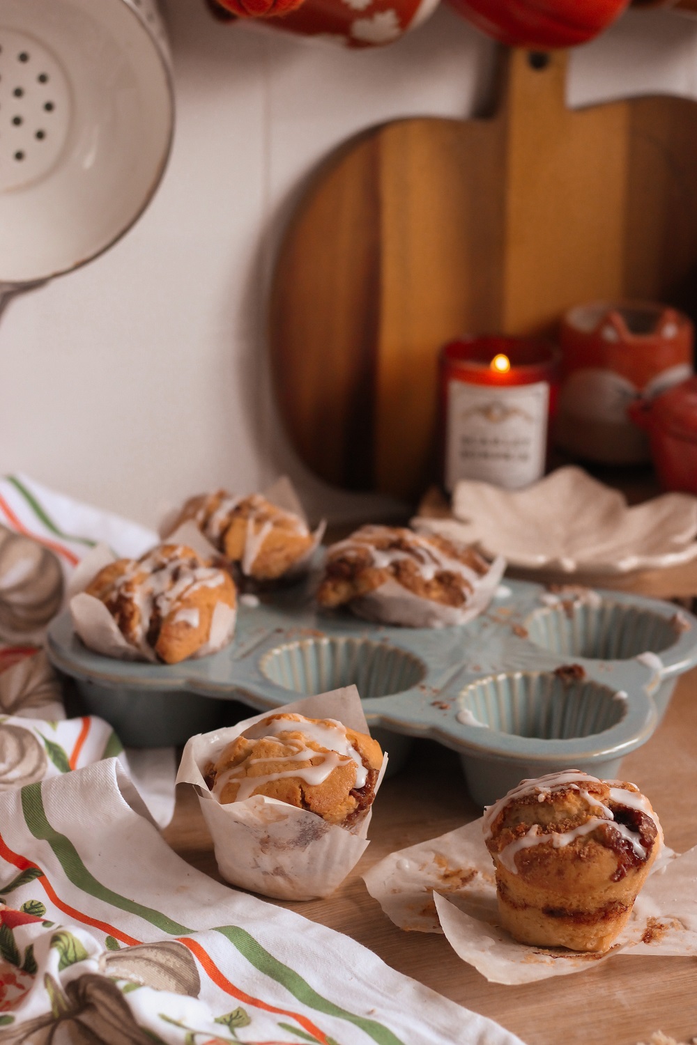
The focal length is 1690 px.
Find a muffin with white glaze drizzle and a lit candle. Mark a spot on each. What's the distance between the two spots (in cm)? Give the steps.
Muffin with white glaze drizzle: pixel (406, 576), depth ≈ 84.9 cm
Lit candle: pixel (496, 409), depth ≈ 99.2 cm
Offset in the image plane ≈ 11.0 cm
Depth offset = 99.2 - 84.9 = 14.3 cm
Total distance = √(offset in the image plane² + depth offset²) = √(11.0² + 14.3²) = 18.0 cm
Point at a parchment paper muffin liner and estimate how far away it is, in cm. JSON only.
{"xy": [273, 823], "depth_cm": 69.8}
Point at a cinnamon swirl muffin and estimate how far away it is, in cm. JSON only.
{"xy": [569, 858], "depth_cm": 67.8}
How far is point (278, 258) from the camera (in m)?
1.004
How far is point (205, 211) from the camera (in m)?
0.982
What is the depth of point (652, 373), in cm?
104.5
